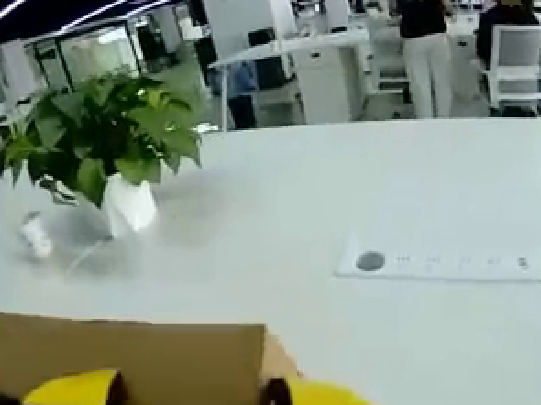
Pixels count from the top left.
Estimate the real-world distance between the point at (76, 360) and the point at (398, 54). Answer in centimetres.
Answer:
307.3 centimetres
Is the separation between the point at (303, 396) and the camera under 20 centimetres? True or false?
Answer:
true
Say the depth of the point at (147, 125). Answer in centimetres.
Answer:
58.9 centimetres
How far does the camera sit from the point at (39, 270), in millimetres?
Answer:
626 millimetres
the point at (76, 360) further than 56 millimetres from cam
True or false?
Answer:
true
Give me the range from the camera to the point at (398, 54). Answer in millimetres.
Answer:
2733 millimetres
